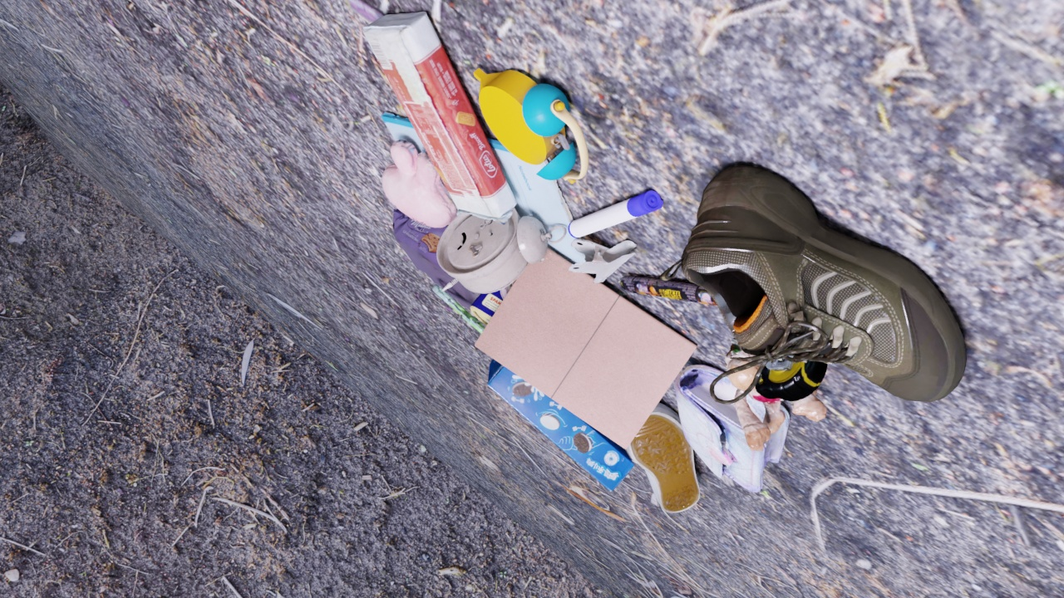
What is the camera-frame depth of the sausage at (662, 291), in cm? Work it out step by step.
Edge pixels: (621, 280), (710, 295)
Actual size parallel to the image plane ~ 9.1 cm
Size in pixels = sqrt((710 - 621)**2 + (295 - 280)**2) = 90 px
Focal length ~ 760 px
Distance from the camera = focal length * actual size / size in pixels = 760 * 9.1 / 90 = 76.8 cm
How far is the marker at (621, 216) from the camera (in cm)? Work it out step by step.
Edge pixels: (568, 234), (661, 196)
Actual size parallel to the image plane ~ 9.6 cm
Size in pixels = sqrt((661 - 568)**2 + (234 - 196)**2) = 100 px
Distance from the camera = focal length * actual size / size in pixels = 760 * 9.6 / 100 = 73.0 cm
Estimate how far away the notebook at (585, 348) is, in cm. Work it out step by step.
Edge pixels: (508, 291), (662, 397)
Actual size parallel to the image plane ~ 21.2 cm
Size in pixels = sqrt((662 - 508)**2 + (397 - 291)**2) = 187 px
Distance from the camera = focal length * actual size / size in pixels = 760 * 21.2 / 187 = 86.2 cm
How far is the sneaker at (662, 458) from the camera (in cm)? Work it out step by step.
Edge pixels: (648, 416), (687, 509)
Actual size parallel to the image plane ~ 14.4 cm
Size in pixels = sqrt((687 - 648)**2 + (509 - 416)**2) = 101 px
Distance from the camera = focal length * actual size / size in pixels = 760 * 14.4 / 101 = 108.4 cm
